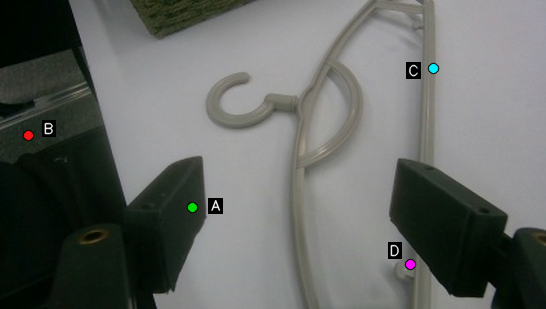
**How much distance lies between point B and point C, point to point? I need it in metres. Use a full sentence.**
Measured in 3D, the distance from point B to point C is 1.359 m.

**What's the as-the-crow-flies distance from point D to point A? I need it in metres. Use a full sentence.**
The direct distance between point D and point A works out to 0.150 m.

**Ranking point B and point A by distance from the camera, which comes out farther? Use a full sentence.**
When point B and point A are compared by camera distance, the farther is point B.

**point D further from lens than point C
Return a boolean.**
false

